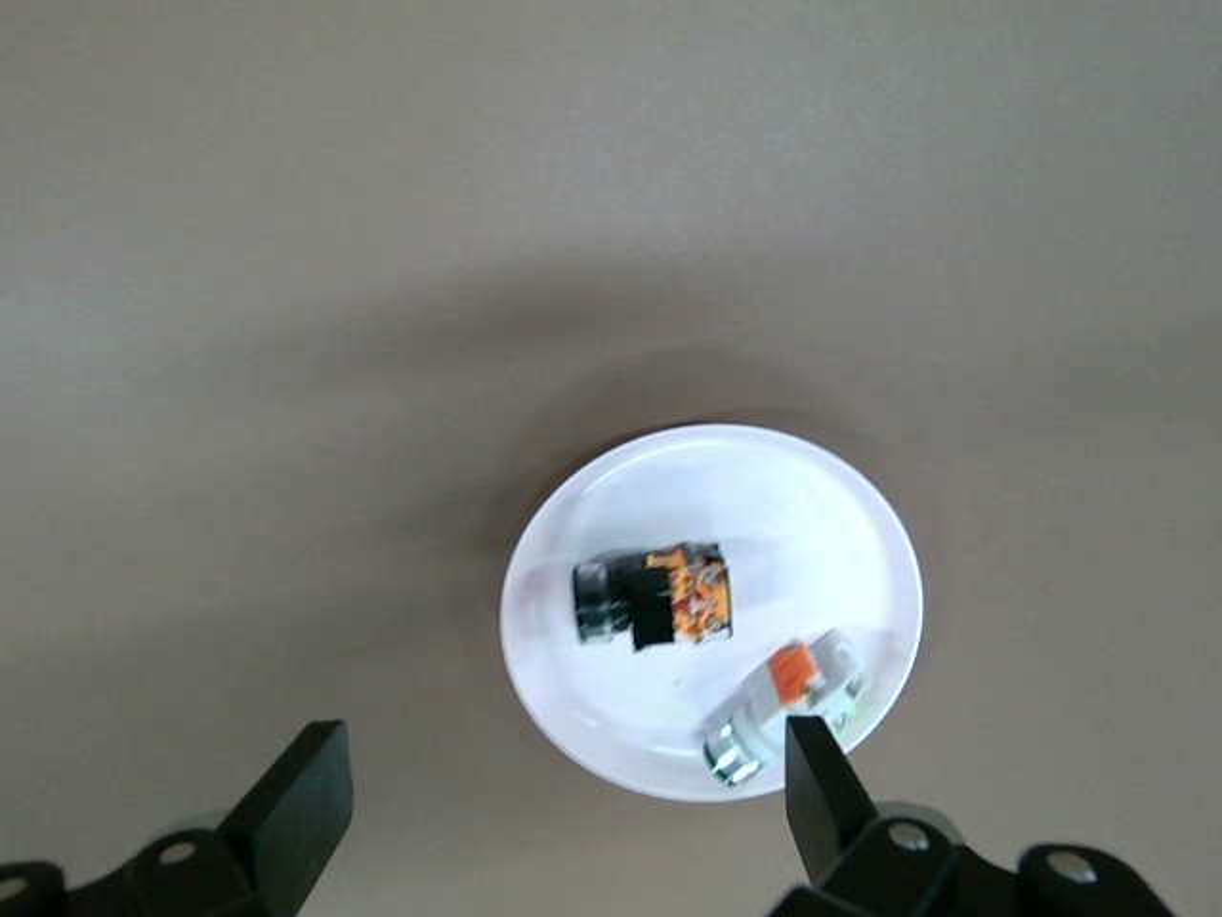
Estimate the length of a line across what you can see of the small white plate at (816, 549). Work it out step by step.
Physical size ~ 18.6 cm
Edges: (529, 711), (892, 510)
Size in the image = sqrt((892 - 529)**2 + (711 - 510)**2) = 415 px
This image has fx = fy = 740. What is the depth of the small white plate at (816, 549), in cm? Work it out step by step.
Distance from the camera = focal length * physical size / size in the image = 740 * 18.6 / 415 = 33.2 cm
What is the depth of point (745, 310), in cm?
30.7
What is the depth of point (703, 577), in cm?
31.3
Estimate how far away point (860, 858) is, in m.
0.100
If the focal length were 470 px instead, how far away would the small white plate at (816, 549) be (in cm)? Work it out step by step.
Distance from the camera = focal length * physical size / size in the image = 470 * 18.6 / 415 = 21.1 cm
